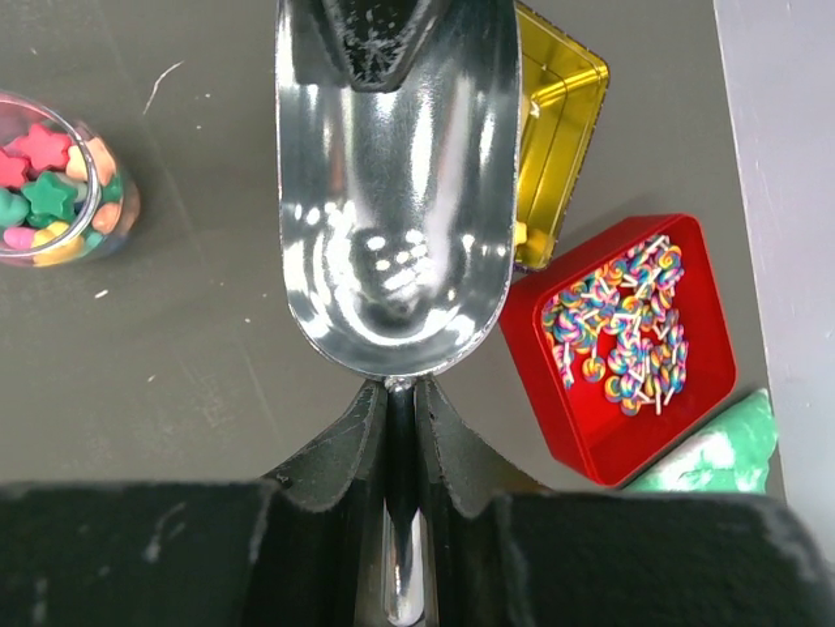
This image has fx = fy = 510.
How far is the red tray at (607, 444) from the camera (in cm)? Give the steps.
Real size ~ 19.9 cm
Edge pixels: (586, 242), (668, 448)
Apparent size = sqrt((668 - 586)**2 + (448 - 242)**2) = 222 px
Distance from the camera = focal length * real size / apparent size = 510 * 19.9 / 222 = 45.7 cm
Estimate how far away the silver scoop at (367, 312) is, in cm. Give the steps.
Real size ~ 5.4 cm
Edge pixels: (291, 312), (499, 312)
Apparent size = 499 - 291 = 208 px
Distance from the camera = focal length * real size / apparent size = 510 * 5.4 / 208 = 13.2 cm
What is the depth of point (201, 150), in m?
0.332
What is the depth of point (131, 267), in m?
0.324
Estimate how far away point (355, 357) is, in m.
0.133
